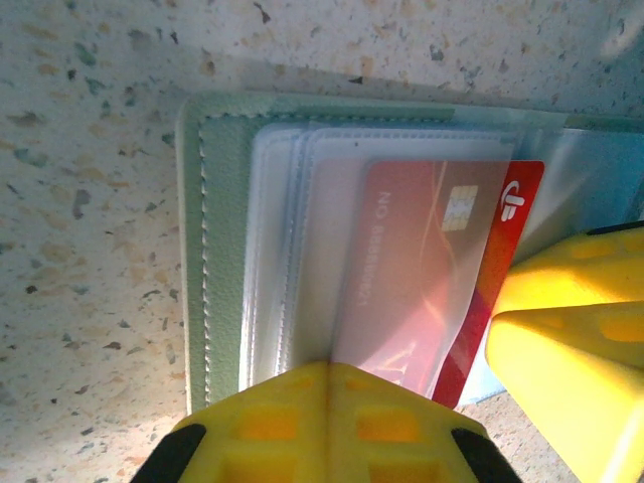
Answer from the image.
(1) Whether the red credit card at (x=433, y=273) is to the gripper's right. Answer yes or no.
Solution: yes
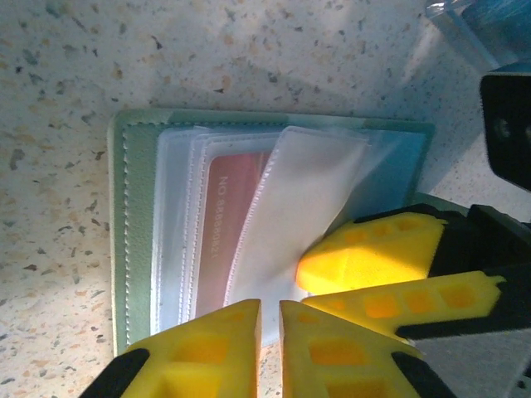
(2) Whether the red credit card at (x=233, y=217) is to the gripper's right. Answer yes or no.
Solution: no
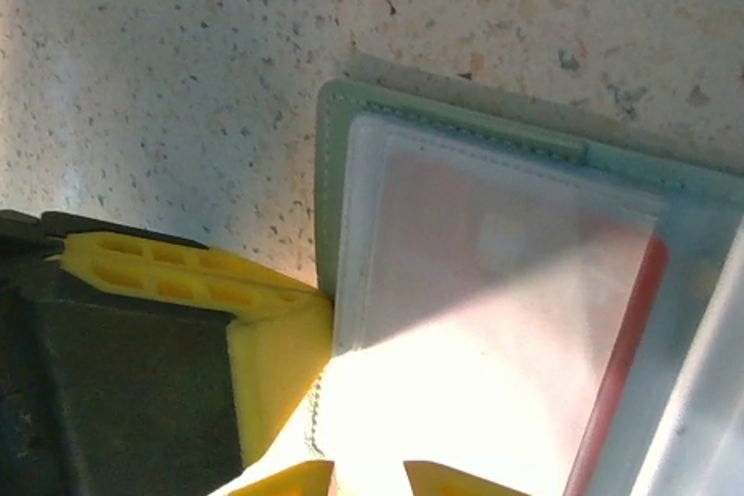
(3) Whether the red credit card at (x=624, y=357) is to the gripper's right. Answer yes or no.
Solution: yes
